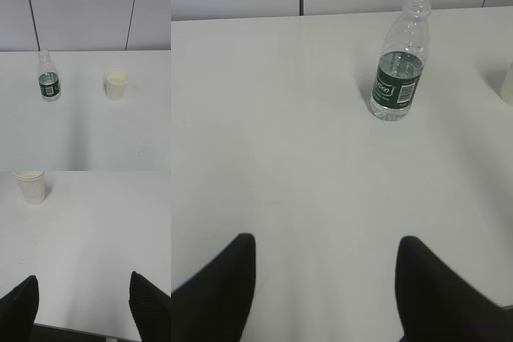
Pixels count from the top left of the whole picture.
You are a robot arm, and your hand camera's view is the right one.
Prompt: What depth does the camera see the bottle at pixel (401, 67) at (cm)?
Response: 43.9cm.

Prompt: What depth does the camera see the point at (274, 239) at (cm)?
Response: 38.0cm.

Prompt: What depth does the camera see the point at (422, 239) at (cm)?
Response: 39.6cm.

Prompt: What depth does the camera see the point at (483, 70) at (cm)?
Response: 60.1cm.

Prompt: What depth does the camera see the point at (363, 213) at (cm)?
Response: 40.9cm.

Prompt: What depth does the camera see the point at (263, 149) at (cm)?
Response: 45.6cm.

